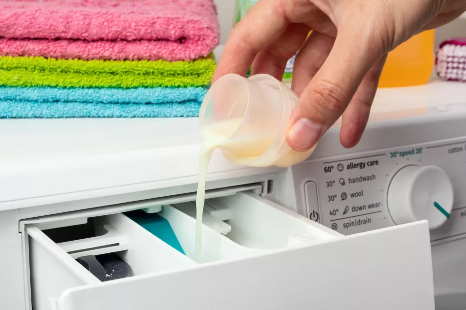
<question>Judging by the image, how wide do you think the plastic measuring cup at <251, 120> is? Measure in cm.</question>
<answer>6.0 cm</answer>
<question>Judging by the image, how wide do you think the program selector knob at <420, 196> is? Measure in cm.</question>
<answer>5.0 cm</answer>
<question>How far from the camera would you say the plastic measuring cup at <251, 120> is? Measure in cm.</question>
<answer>50.7 cm</answer>
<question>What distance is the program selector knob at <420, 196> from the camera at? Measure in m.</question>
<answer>0.605 m</answer>
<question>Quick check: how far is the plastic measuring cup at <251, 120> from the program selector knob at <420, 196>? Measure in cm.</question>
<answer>17.1 cm</answer>
